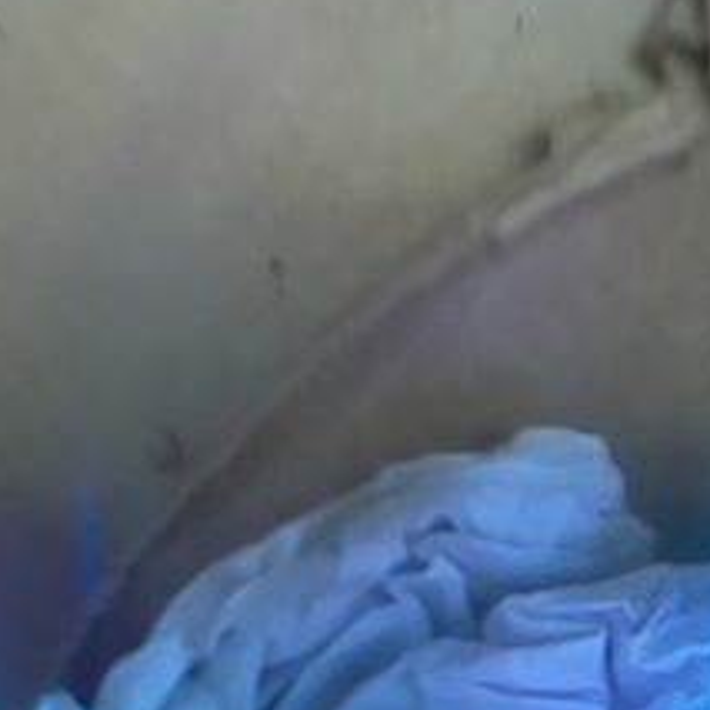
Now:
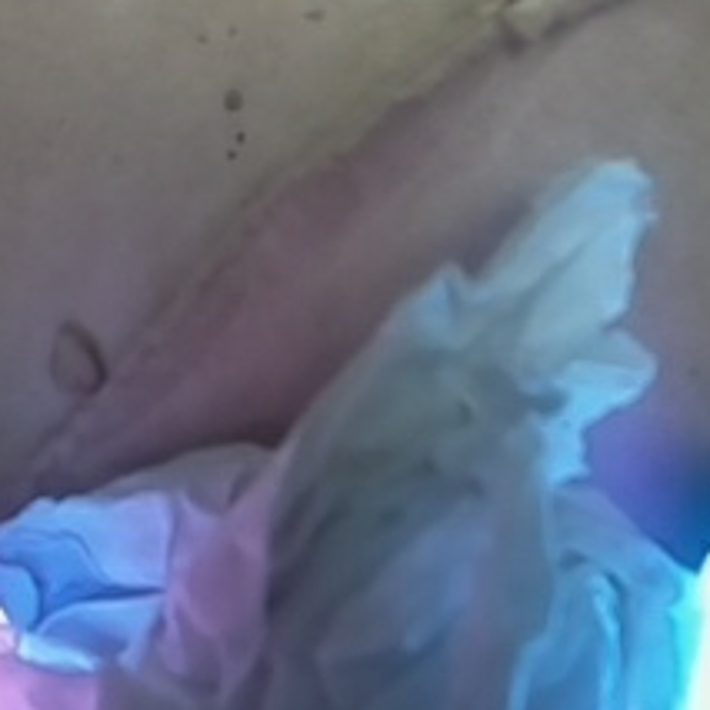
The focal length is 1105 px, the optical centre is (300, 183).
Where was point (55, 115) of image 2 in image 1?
[152, 276]
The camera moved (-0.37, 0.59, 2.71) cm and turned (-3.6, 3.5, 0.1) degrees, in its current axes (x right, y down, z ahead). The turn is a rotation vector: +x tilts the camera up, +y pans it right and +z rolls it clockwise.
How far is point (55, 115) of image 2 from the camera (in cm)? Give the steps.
Same point in image 1: (152, 276)
Lens distortion: small
With the camera's turn undone = (152, 276) rotated by (3.6, -3.5, -0.1) degrees = (83, 207)
Shift in y = 207 - 115 = 92 px
Pixels from centre = 207 - 183 = 24 px
Depth = (focal length * move down - pixels from centre * move ahead) / shift = (1105 * 0.59 - 24 * 2.71) / 92 = (651.95 - 65.04) / 92 = 586.91 / 92 = 6.4 cm
